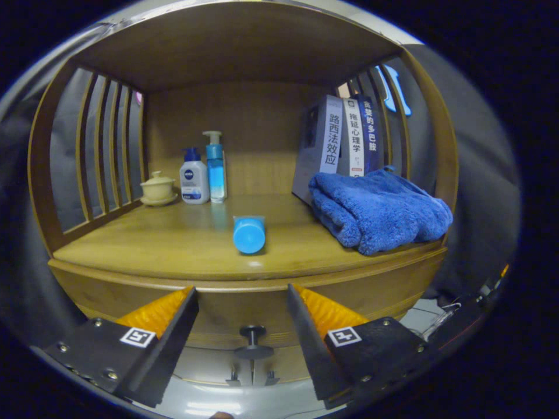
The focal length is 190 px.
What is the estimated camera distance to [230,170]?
0.470 meters

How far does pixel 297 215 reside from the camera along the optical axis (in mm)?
314

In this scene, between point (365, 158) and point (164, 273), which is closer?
point (164, 273)

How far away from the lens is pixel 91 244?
157 millimetres

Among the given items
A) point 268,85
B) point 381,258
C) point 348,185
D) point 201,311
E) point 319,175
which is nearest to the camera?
point 201,311

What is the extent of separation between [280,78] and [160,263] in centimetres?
54.5

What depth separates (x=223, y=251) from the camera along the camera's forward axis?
0.183 meters

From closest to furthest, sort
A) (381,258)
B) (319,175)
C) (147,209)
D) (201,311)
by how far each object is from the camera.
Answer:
(201,311)
(381,258)
(319,175)
(147,209)

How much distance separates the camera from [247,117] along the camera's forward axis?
1.437ft

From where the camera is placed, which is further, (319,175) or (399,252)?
(319,175)

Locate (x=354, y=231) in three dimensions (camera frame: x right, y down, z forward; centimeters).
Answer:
(7.7, 2.5, 18.1)

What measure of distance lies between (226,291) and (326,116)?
0.358 metres

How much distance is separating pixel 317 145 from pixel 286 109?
19.0cm

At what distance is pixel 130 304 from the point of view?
0.120 meters

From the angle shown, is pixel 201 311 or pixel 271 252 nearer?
pixel 201 311

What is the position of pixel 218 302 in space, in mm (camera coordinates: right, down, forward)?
(-48, 88, 134)

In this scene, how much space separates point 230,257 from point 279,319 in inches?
3.30

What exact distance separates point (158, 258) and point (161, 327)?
0.353 ft

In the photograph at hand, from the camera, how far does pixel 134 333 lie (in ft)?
0.159

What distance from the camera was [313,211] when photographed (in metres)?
0.331

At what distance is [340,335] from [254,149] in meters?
0.476

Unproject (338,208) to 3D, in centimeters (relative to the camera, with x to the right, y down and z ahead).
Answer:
(6.8, -0.2, 21.1)

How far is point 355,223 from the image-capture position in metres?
0.182
